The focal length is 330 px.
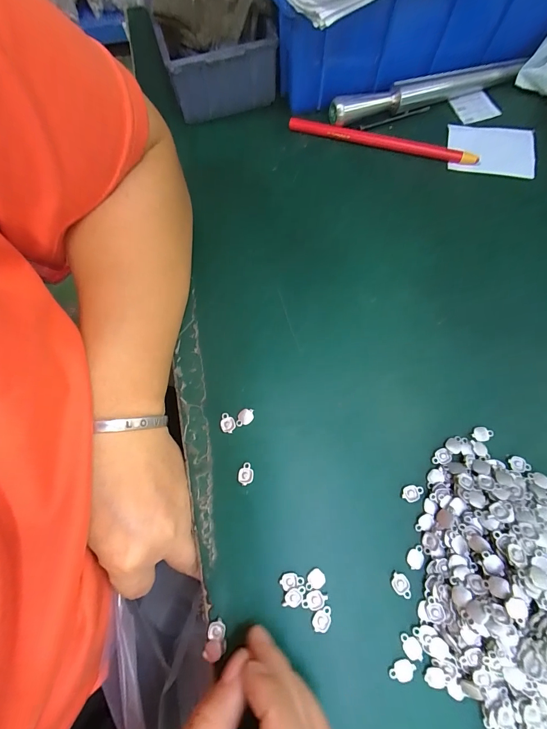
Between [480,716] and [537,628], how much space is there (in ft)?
0.20

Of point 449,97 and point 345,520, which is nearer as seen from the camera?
point 345,520

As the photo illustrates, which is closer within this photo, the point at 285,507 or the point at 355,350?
the point at 285,507

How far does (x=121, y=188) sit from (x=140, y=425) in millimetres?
142

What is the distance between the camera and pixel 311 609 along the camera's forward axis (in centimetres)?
19.3

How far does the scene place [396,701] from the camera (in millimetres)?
180

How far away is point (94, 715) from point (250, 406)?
0.881 feet

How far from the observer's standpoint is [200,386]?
23.7 centimetres

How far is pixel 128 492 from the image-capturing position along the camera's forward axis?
7.18 inches

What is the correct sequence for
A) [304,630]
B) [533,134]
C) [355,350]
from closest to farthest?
[304,630] < [355,350] < [533,134]

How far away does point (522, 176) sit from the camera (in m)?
0.29

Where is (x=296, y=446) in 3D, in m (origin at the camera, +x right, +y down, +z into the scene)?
(0.015, 0.056, 0.223)

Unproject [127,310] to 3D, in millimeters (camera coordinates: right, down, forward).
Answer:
(-88, -32, 198)

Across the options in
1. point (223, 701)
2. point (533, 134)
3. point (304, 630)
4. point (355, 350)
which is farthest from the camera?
point (533, 134)

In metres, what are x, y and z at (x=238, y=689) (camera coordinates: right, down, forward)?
(-0.017, 0.153, 0.155)

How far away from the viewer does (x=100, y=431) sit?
7.22 inches

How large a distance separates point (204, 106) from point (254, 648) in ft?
1.39

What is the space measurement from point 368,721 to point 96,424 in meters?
0.22

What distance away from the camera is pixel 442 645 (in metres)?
0.18

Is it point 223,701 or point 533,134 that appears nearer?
point 223,701

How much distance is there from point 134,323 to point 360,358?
15.6 cm

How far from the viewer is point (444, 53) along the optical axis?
11.45 inches

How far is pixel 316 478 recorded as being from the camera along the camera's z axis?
21.7 centimetres
